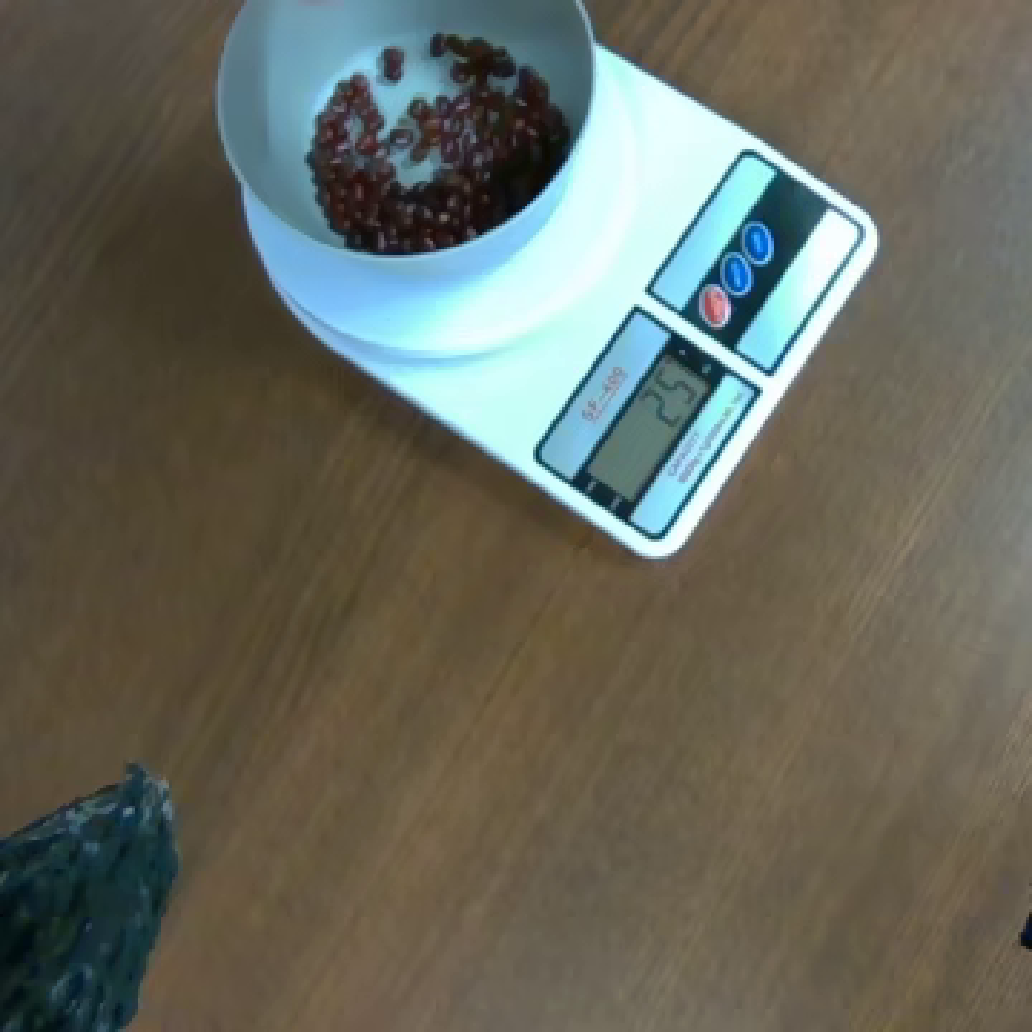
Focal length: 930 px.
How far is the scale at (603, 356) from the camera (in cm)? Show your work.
Real size ≈ 15.3 cm
Edges: (433, 418), (657, 81)
Apparent size = √((657 - 433)² + (418 - 81)²) = 405 px
Distance = focal length × real size / apparent size = 930 × 15.3 / 405 = 35.1 cm
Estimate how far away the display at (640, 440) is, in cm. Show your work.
Real size ≈ 5.0 cm
Edges: (610, 485), (687, 372)
Apparent size = √((687 - 610)² + (485 - 372)²) = 137 px
Distance = focal length × real size / apparent size = 930 × 5.0 / 137 = 33.9 cm
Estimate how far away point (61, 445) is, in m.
0.365
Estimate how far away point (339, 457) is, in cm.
35.8
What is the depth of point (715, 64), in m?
0.375
